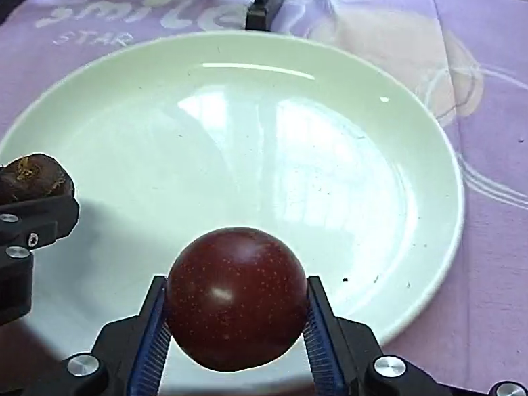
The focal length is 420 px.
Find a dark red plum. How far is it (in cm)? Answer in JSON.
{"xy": [235, 290], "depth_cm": 9.7}
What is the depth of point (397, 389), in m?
0.066
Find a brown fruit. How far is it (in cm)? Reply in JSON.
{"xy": [28, 179], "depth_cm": 16.4}
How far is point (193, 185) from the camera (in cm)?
23.3
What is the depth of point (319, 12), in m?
0.371
